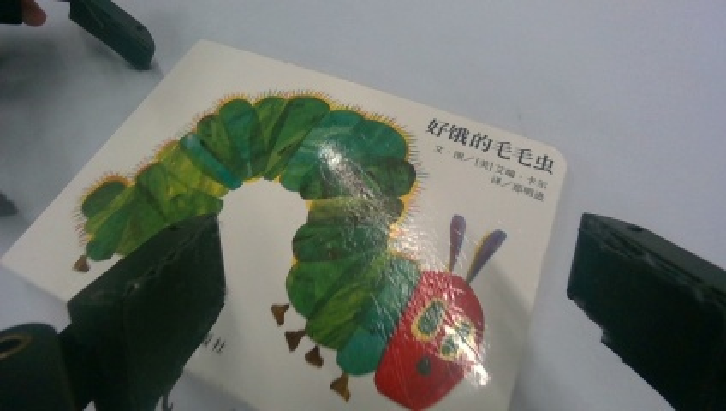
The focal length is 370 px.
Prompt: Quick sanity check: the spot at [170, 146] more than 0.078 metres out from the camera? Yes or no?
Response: yes

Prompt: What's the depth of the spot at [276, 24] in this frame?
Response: Close to 21.1 centimetres.

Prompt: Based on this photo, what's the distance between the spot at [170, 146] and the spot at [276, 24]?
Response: Around 10.2 centimetres.

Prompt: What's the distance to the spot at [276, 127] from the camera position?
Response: That's 15.5 centimetres.

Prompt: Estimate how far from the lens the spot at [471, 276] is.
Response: It's roughly 12.4 centimetres from the lens.

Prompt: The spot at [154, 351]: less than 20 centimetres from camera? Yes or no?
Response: yes

